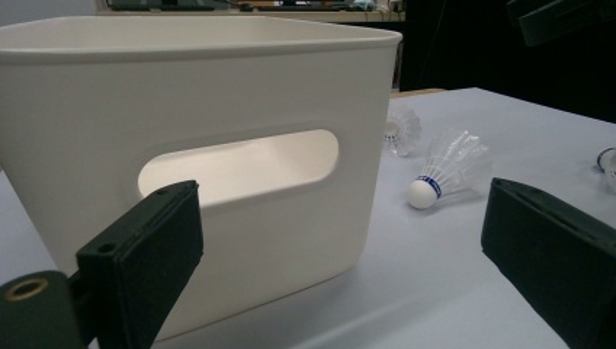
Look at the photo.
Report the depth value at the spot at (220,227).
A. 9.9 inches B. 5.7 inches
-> B
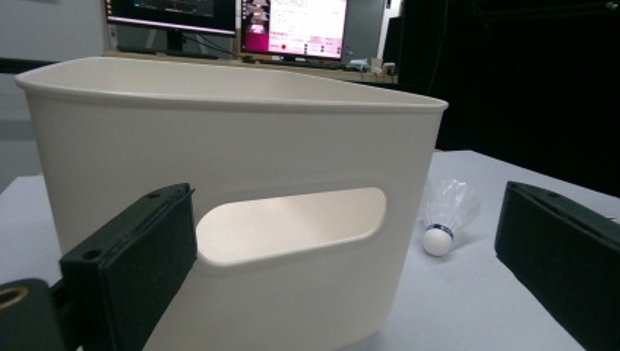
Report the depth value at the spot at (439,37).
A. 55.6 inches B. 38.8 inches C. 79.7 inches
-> A
